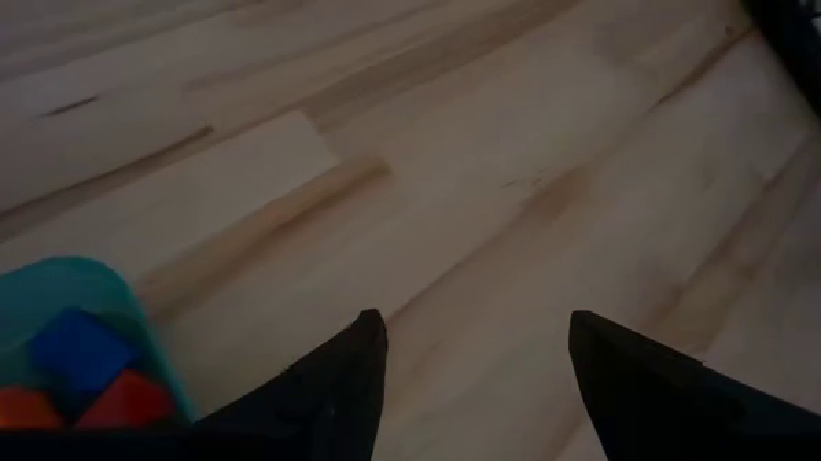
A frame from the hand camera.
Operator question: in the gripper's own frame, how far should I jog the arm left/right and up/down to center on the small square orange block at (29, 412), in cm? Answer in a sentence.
To line the gripper up with the small square orange block at (29, 412) in its own frame, it should move 15.6 centimeters left and 5.2 centimeters down.
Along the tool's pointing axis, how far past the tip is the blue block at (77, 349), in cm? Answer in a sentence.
Only counting the approach direction, the blue block at (77, 349) is forward of the fingertip plane by 5.3 centimeters.
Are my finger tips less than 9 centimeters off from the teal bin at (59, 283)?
no
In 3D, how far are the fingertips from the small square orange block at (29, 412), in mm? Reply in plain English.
Straight-line range from the fingertips to the small square orange block at (29, 412): 167 millimeters.
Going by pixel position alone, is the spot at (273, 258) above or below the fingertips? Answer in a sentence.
The spot at (273, 258) appears above the fingertips in the picture.
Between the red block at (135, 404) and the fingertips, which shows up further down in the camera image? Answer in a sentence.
The red block at (135, 404) is further down in the camera image.
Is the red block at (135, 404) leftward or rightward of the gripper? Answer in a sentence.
With the gripper as reference, the red block at (135, 404) sits to the left.
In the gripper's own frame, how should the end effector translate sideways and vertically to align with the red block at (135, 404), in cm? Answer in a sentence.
The sideways and vertical offset from the gripper's axis to the red block at (135, 404) is 13.3 centimeters left and 6.2 centimeters down.
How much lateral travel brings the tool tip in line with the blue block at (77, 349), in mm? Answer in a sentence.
In the left-right direction, the blue block at (77, 349) is displaced from the claw by 154 millimeters left.
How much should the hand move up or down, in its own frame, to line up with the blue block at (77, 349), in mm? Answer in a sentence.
The gripper's vertical error to the blue block at (77, 349), expressed in its own frame, is 40 millimeters down.
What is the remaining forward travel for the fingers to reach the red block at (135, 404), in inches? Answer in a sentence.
The axial distance from the jaws to the red block at (135, 404) is 1.9 inches.
